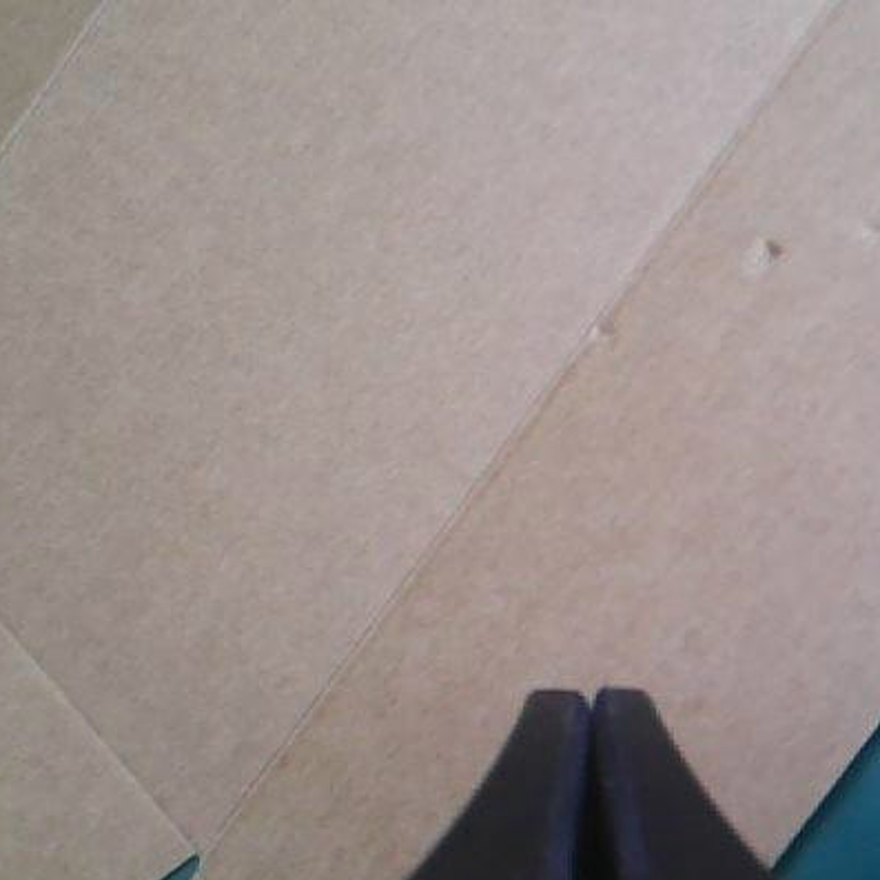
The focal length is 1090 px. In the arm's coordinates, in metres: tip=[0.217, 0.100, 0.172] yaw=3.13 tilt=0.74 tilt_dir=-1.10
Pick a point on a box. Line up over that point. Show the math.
Box: at (426, 333)
Where the gripper would land: (772, 782)
Gap right in the picture ≈ -0.080 m
Gap up in the picture ≈ 0.102 m
Picture right, in the arm's axes = (cos(yaw), sin(yaw)) = (cos(3.13), sin(3.13)) = (-1.000, 0.012)
Picture up, in the arm's axes = (-sin(yaw), cos(yaw)) = (-0.012, -1.000)
Move = gap right × picture right + gap up × picture up = -0.080 × (-1.000, 0.012) + 0.102 × (-0.012, -1.000) = (0.079, -0.103) m
New position = tip + move = (0.217, 0.100) + (0.079, -0.103) = (0.296, -0.003) m
Length of the move = √(0.079² + (-0.103)²) = 0.130 m
Already lined up (within 0.02 m)? 0.130 ≥ 0.02, so no
